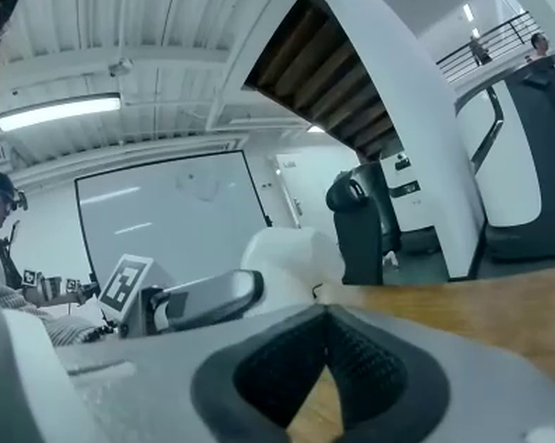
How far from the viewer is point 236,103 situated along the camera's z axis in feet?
8.24

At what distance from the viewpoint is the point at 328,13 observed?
132.3 cm

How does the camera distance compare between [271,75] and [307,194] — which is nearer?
[271,75]

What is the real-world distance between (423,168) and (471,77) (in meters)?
5.99

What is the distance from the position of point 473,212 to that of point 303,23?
2.21m

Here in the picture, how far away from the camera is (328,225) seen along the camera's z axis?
13.081 ft

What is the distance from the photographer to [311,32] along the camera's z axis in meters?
1.60

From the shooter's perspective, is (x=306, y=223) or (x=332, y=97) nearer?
(x=332, y=97)

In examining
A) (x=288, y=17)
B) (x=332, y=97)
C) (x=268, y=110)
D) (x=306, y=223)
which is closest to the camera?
(x=288, y=17)

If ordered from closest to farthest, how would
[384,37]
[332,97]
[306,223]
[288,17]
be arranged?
[384,37] < [288,17] < [332,97] < [306,223]

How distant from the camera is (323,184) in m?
4.12

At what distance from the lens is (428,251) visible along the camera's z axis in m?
1.54

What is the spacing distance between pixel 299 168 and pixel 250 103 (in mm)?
1660

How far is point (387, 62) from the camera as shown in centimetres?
98.8

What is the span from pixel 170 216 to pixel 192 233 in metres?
0.18

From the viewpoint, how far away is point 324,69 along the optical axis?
75.72 inches

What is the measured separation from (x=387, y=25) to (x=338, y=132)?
1.54m

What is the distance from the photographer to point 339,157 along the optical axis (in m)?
4.46

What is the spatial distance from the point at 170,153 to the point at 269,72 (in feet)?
6.55

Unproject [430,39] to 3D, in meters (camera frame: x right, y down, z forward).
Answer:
(4.017, -5.101, 3.604)

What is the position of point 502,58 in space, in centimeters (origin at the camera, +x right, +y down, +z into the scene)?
(536.9, -407.1, 241.2)

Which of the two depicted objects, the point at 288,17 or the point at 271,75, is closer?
the point at 288,17

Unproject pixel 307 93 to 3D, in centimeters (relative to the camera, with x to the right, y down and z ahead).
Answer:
(30.6, -153.0, 224.6)
